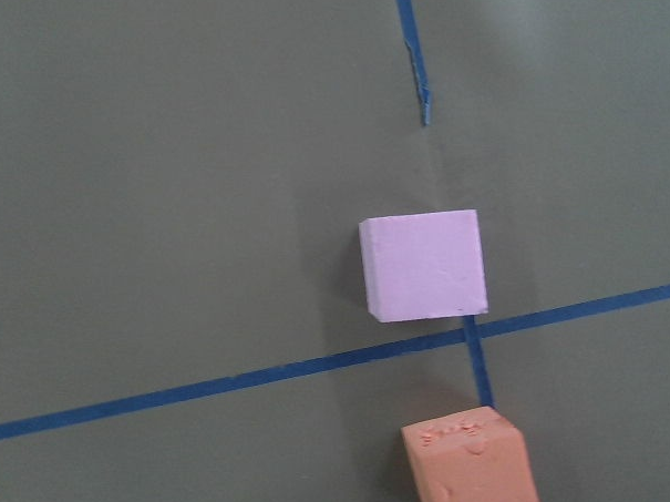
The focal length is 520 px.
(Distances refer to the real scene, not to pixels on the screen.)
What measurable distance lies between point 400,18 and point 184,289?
0.238 metres

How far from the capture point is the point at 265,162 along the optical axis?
1.150 ft

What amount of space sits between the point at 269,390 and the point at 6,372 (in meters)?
0.172

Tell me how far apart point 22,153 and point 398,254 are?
0.255 m

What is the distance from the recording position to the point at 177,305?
34.5 centimetres

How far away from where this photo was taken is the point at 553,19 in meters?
0.363

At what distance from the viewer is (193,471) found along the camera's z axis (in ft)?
1.127

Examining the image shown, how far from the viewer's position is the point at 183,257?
1.135 ft

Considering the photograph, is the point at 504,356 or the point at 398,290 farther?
the point at 504,356

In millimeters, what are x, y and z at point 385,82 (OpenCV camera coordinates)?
(35, -116, 356)

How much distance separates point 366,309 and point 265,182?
0.111 m

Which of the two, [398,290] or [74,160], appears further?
[74,160]

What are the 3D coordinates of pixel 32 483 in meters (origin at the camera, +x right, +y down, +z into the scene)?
(-0.199, 0.153, 0.338)

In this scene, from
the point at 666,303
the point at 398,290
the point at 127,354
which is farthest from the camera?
the point at 666,303

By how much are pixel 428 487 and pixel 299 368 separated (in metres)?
0.110

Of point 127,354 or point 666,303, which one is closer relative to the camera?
point 127,354

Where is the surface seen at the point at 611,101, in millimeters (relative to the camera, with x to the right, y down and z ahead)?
(197, -107, 365)

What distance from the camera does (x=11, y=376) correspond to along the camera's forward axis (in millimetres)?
338

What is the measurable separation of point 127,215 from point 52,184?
53 mm

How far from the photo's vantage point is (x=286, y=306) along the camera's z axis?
0.349m

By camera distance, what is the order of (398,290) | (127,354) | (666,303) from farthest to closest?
(666,303), (127,354), (398,290)

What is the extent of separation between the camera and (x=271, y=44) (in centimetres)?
35.2

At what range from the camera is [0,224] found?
0.339 m
